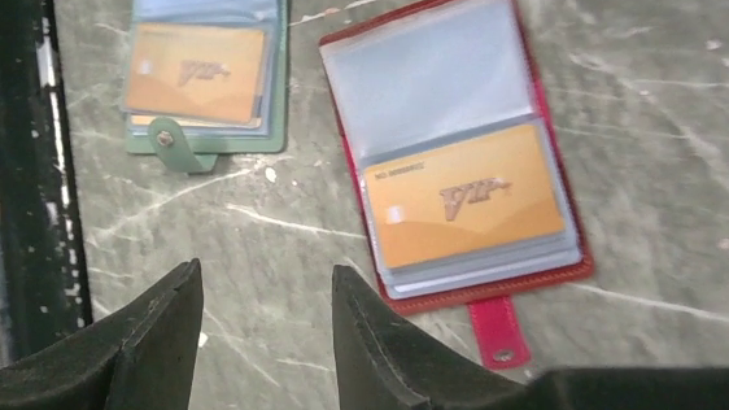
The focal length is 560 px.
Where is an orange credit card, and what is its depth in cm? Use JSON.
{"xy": [463, 199], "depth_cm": 27.7}
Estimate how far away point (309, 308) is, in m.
0.32
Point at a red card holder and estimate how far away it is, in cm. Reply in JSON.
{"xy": [502, 344], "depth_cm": 26.5}
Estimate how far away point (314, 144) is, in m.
0.32
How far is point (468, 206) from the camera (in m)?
0.28
